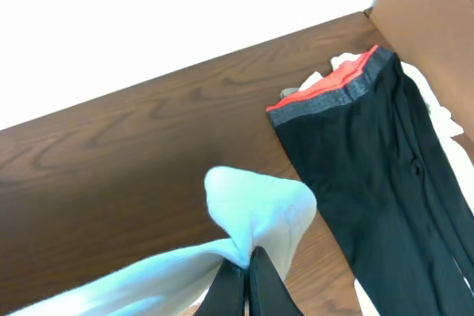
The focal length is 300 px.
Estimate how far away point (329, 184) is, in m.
0.524
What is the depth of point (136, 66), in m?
0.596
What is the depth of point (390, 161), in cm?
52.6
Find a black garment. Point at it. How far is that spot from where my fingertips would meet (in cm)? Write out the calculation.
Where the fingertips would meet: at (243, 271), depth: about 9.5 cm
Black garment: at (357, 133), depth: about 55.0 cm
Forward = object depth - fingertip depth = 55.0 - 9.5 = 45.5 cm
Right of the fingertips: about 21.2 cm
Down from the fingertips: about -8.9 cm
Straight-line distance = sqrt(forward^2 + right^2 + down^2) = sqrt(45.5^2 + 21.2^2 + (-8.9)^2) = 51.0 cm
